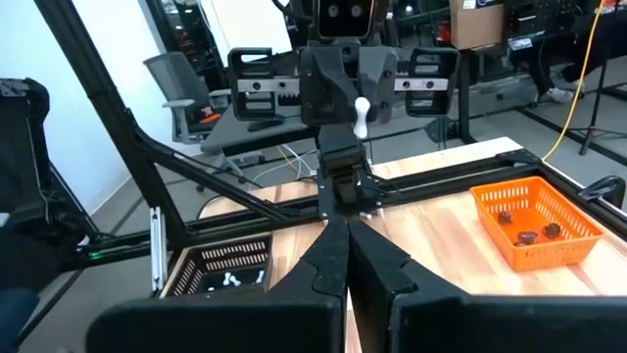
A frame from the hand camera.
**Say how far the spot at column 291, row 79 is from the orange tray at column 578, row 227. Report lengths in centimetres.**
approx. 44.2 centimetres

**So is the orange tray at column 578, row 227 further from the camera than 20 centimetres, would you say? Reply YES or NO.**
YES

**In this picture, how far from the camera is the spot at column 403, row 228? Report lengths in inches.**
approx. 22.4 inches

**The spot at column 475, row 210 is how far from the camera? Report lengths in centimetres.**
approx. 56.7 centimetres

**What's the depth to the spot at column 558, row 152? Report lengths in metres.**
approx. 2.150 metres

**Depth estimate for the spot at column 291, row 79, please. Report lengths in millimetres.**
approx. 254 millimetres

